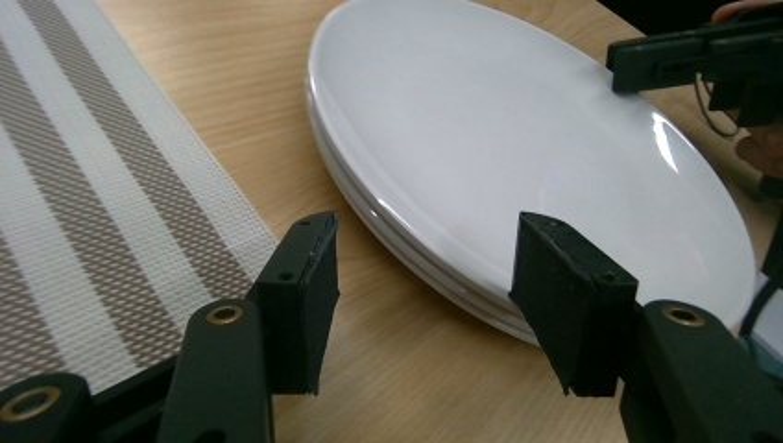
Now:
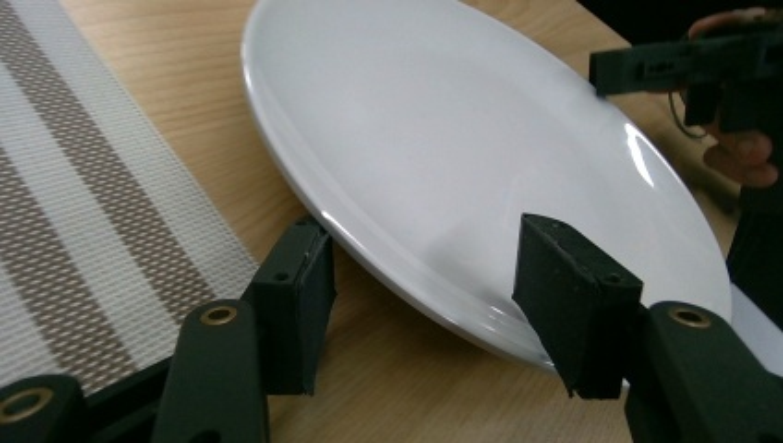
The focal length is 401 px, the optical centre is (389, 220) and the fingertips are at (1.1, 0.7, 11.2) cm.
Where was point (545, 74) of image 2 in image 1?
[574, 72]
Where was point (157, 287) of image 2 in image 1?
[202, 275]
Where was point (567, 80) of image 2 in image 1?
[596, 76]
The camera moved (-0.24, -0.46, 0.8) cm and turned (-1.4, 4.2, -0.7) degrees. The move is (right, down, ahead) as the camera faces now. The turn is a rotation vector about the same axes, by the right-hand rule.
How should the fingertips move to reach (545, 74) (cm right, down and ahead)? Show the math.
Match in image 1: (574, 72)
Lens distortion: small
Without the rotation = (574, 72) rotated by (1.4, -4.2, 0.7) degrees = (543, 68)
Shift in y = 68 - 74 = -6 px, too small to triangulate
Depth: about 21.9 cm
Right of the camera = (x - centre x) * depth / focal length = (545 - 389) * 21.9 / 401 = 8.5 cm
Down from the camera = (y - centre y) * depth / focal length = (74 - 220) * 21.9 / 401 = -8.0 cm
Offset = (right, down, depth) - fingertips = (8.5, -8.0, 21.9) - (1.1, 0.7, 11.2) = (7.4, -8.7, 10.7) cm
Would closing now pinch that exact spot? no
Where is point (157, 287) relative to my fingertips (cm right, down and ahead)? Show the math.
Match in image 1: (202, 275)
Lens distortion: small
Without the rotation = (202, 275) rotated by (1.4, -4.2, 0.7) degrees = (165, 264)
Shift in y = 264 - 287 = -23 px
Pixels from centre = 264 - 220 = 44 px
Depth = (focal length * move down - pixels from centre * move ahead) / shift = (401 * (-0.46) - 44 * 0.8) / (-23) = (-184.46 - 35.2) / (-23) = -219.66 / (-23) = 9.6 cm
Right of the camera = (x - centre x) * depth / focal length = (157 - 389) * 9.6 / 401 = -5.6 cm
Down from the camera = (y - centre y) * depth / focal length = (287 - 220) * 9.6 / 401 = 1.6 cm
Offset = (right, down, depth) - fingertips = (-5.6, 1.6, 9.6) - (1.1, 0.7, 11.2) = (-6.7, 0.9, -1.6) cm
Would closing now pinch that exact spot? no
